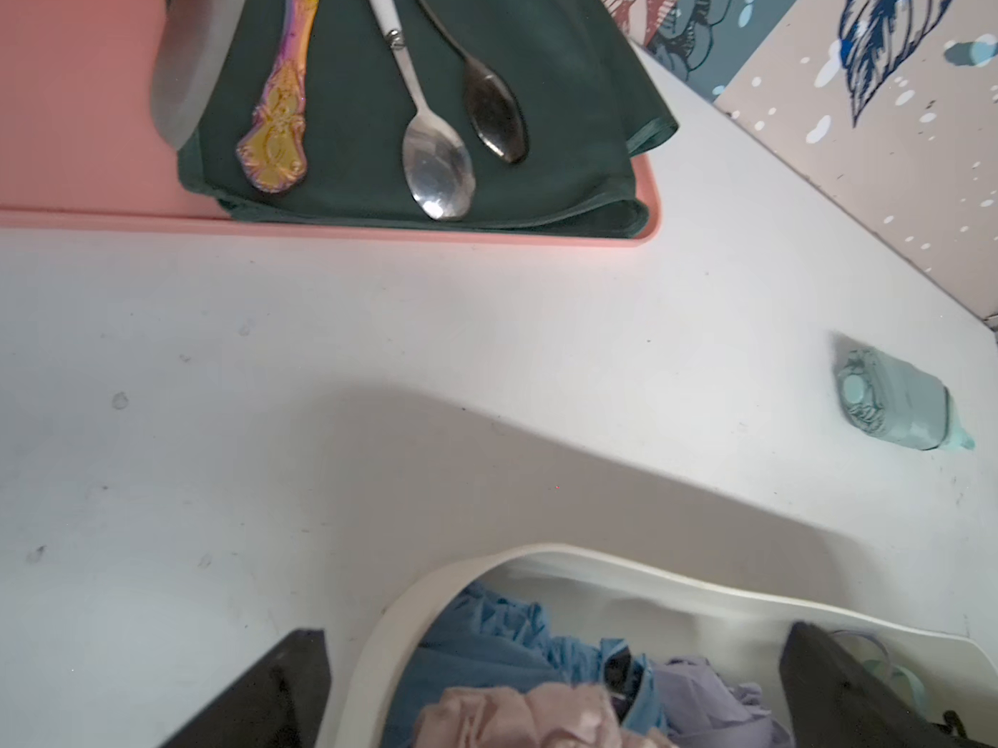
Input: how far to the pink tray near x=18, y=138 from gripper tips in each direction
(A) right by 189 millimetres, then up by 81 millimetres, then forward by 123 millimetres (B) left by 189 millimetres, then down by 81 millimetres, then forward by 123 millimetres (C) left by 189 millimetres, then up by 81 millimetres, then forward by 123 millimetres (D) right by 189 millimetres, then down by 81 millimetres, then forward by 123 millimetres
Output: C
Input: How close are the fingertips to the spoon near x=438, y=171, distance-wise?
(A) 219 millimetres (B) 103 millimetres
Output: A
